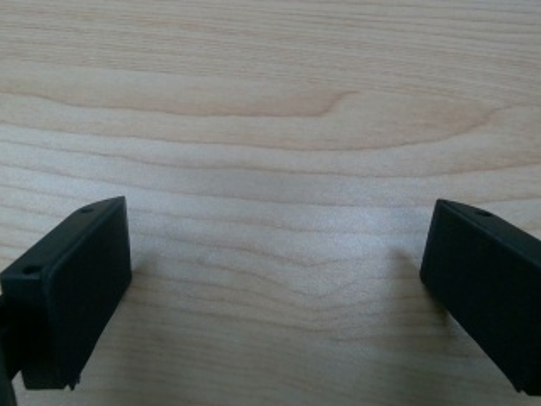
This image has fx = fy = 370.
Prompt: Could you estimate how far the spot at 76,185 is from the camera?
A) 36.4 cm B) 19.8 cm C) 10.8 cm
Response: C

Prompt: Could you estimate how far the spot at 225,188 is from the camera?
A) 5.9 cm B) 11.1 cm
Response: B

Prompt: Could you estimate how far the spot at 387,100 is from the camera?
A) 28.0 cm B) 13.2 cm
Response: B

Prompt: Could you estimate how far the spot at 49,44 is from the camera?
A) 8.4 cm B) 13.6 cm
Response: B

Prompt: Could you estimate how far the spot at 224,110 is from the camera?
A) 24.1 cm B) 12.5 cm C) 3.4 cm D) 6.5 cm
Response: B

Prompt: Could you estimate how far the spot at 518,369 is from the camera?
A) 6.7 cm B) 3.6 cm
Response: A

